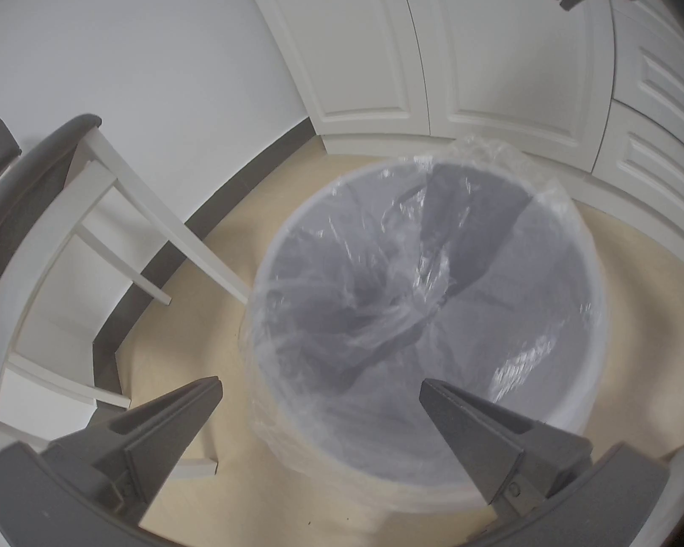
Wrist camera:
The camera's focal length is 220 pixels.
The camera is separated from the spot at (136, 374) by 427 millimeters.
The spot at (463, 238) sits 202 millimeters from the camera.
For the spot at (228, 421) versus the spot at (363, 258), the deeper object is the spot at (228, 421).
